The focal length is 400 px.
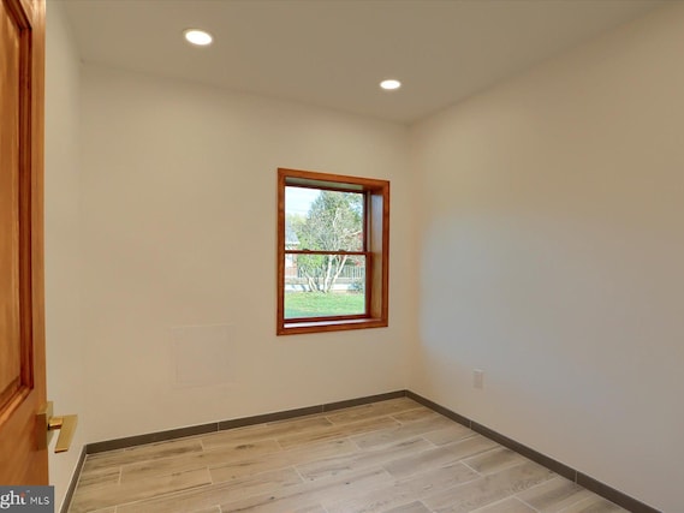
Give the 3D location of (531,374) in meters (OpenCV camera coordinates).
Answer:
(1.28, 0.80, 2.64)

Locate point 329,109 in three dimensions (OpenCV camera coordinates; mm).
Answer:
(-102, -1282, 3479)

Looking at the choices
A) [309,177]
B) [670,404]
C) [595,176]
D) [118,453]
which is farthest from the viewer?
[309,177]

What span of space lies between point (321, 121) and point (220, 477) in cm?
276

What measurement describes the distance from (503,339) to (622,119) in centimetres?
159

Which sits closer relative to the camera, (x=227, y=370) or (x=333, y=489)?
(x=333, y=489)

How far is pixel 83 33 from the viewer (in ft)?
7.79

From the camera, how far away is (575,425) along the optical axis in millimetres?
2359

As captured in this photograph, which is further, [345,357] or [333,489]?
[345,357]

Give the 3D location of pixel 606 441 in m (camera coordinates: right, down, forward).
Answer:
(1.49, 1.04, 2.19)

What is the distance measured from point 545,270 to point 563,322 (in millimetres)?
345

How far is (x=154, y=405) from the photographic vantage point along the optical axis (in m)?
2.92

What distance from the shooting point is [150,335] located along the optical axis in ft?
9.53

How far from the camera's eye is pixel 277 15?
215cm

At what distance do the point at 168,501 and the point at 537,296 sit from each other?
99.6 inches

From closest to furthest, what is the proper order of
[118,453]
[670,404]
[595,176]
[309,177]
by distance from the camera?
[670,404] → [595,176] → [118,453] → [309,177]

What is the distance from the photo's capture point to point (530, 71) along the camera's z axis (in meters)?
2.67

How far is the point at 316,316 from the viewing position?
12.0ft

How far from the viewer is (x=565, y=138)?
2438mm

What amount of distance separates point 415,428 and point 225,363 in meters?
1.58

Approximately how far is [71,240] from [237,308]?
119cm

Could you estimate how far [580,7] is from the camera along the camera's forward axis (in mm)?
2003

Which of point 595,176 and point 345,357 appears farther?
point 345,357
